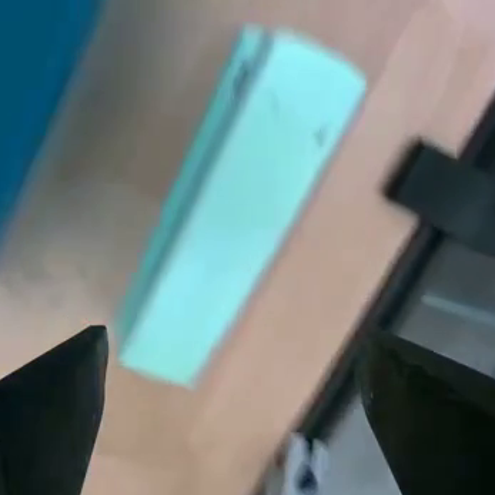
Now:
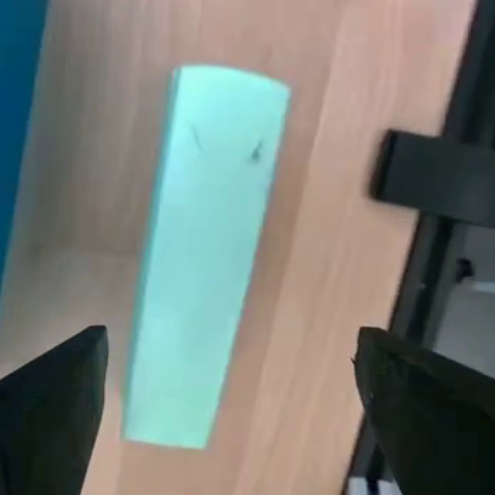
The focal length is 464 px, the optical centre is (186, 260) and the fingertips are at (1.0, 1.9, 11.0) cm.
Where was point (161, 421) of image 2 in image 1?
[156, 354]
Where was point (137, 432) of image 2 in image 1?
[132, 358]
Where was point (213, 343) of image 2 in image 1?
[227, 295]
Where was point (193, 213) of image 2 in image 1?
[247, 174]
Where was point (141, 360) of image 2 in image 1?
[158, 298]
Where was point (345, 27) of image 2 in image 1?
[408, 34]
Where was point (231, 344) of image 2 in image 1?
[242, 298]
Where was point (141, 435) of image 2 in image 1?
[135, 362]
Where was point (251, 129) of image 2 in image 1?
[322, 111]
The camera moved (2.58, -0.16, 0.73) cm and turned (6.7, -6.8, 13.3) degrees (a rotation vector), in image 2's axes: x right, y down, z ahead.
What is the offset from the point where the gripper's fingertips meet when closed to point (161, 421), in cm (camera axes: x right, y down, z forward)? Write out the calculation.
Match in image 1: (156, 354)
Lens distortion: small
Corrected for the turn = (156, 354) rotated by (-6.7, 6.8, -13.3) degrees = (240, 410)
Shift in x = 240 − 161 = 79 px
Pixels from centre = 240 − 186 = 54 px
Depth = (focal length × move right − pixels from centre × move ahead) ÷ shift = (464 × 2.58 − 54 × 0.73) ÷ 79 = (1197.12 − 39.42) ÷ 79 = 1157.7 ÷ 79 = 14.7 cm
Right of the camera = (x − centre x) × depth ÷ focal length = (161 − 186) × 14.7 ÷ 464 = -0.8 cm
Down from the camera = (y − centre y) × depth ÷ focal length = (421 − 260) × 14.7 ÷ 464 = 5.1 cm
Offset = (right, down, depth) − fingertips = (-0.8, 5.1, 14.7) − (1.0, 1.9, 11.0) = (-1.8, 3.2, 3.7) cm
If I closed now, would that point be between the fingertips? no
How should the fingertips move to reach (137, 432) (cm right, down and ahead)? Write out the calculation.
Match in image 1: (132, 358)
Lens distortion: small
Corrected for the turn = (132, 358) rotated by (-6.7, 6.8, -13.3) degrees = (217, 419)
Shift in x = 217 − 137 = 80 px
Pixels from centre = 217 − 186 = 31 px
Depth = (focal length × move right − pixels from centre × move ahead) ÷ shift = (464 × 2.58 − 31 × 0.73) ÷ 80 = (1197.12 − 22.63) ÷ 80 = 1174.49 ÷ 80 = 14.7 cm
Right of the camera = (x − centre x) × depth ÷ focal length = (137 − 186) × 14.7 ÷ 464 = -1.6 cm
Down from the camera = (y − centre y) × depth ÷ focal length = (432 − 260) × 14.7 ÷ 464 = 5.4 cm
Offset = (right, down, depth) − fingertips = (-1.6, 5.4, 14.7) − (1.0, 1.9, 11.0) = (-2.6, 3.5, 3.7) cm
If I closed now, would that point be between the fingertips? no
